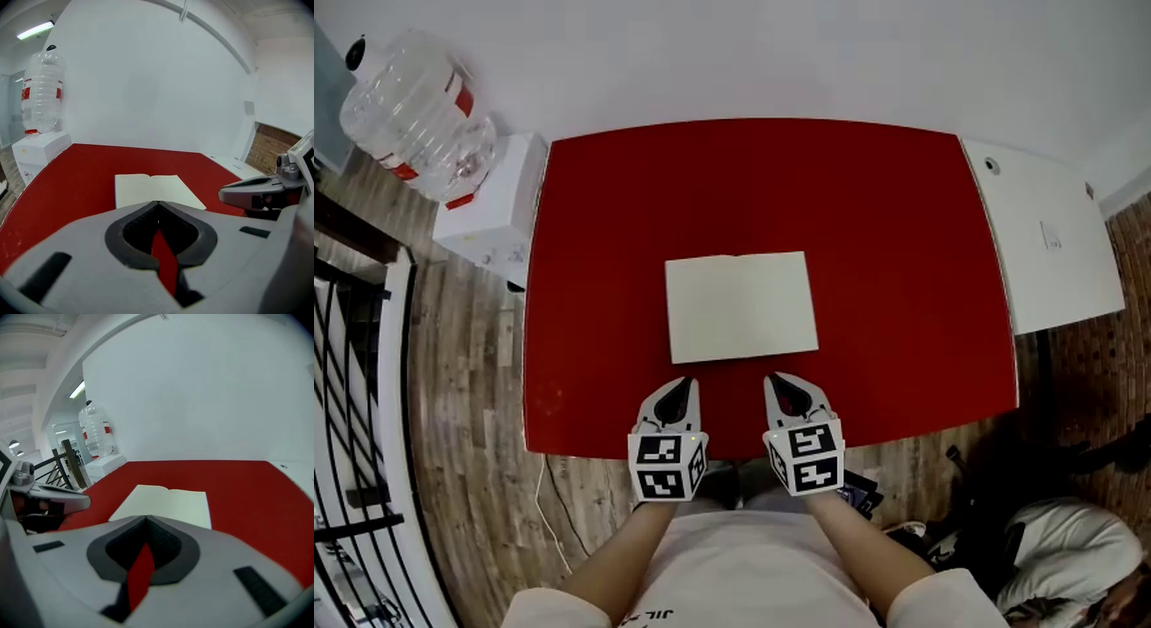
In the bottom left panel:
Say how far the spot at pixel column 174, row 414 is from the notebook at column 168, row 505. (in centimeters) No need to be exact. 58 centimeters
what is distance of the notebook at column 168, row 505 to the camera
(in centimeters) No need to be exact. 31 centimeters
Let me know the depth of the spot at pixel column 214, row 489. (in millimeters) 359 millimeters
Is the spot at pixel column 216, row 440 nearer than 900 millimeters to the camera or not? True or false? true
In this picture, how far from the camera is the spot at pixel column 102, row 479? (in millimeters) 585 millimeters
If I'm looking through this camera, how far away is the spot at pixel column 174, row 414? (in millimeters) 580 millimeters
